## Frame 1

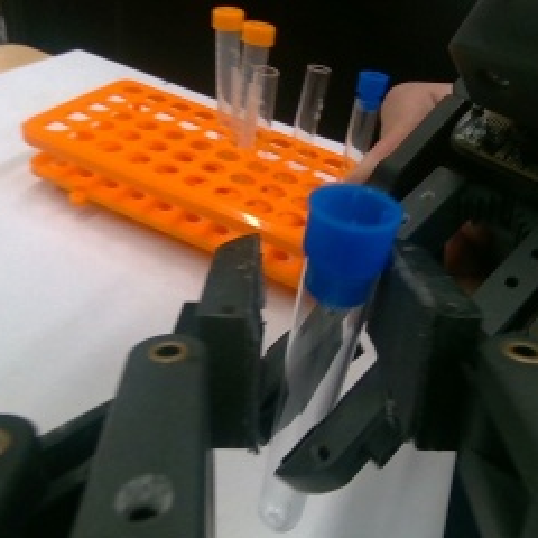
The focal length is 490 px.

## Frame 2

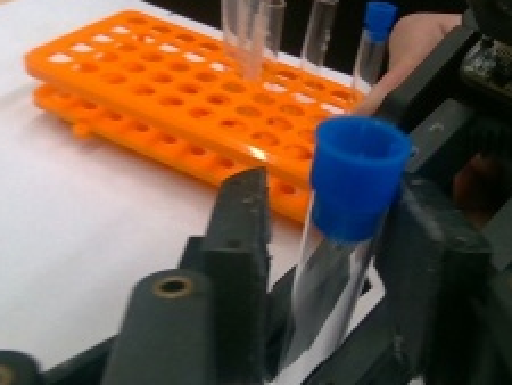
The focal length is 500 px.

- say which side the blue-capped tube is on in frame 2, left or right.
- right
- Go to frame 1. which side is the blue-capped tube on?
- right
